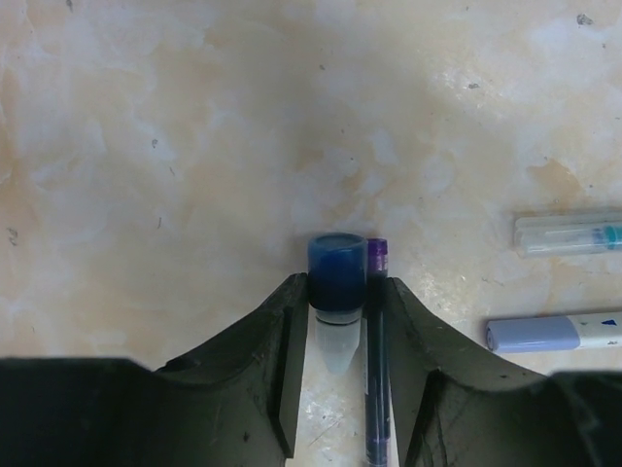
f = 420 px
depth at the surface at (330, 323): 0.144 m
distance camera to the surface at (436, 197): 0.152 m
the surface at (366, 411) depth: 0.163 m
the surface at (133, 114) camera distance: 0.157 m
measured depth of the surface at (111, 318): 0.168 m
viewer distance to the surface at (356, 391): 0.165 m
depth of the surface at (542, 293): 0.153 m
real distance the surface at (133, 114) to the surface at (330, 323): 0.103 m
